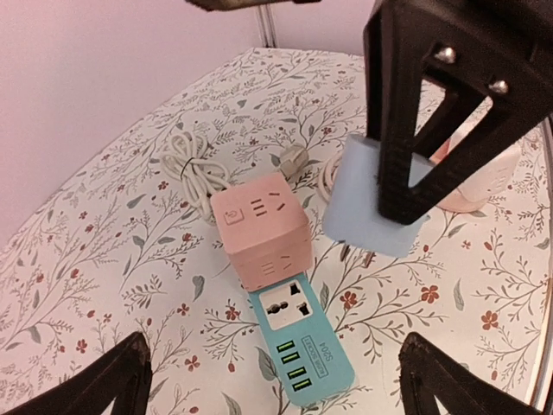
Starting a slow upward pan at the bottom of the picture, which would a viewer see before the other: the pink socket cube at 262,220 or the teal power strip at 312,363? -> the teal power strip
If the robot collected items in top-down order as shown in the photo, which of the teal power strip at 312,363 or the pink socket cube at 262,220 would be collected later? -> the teal power strip
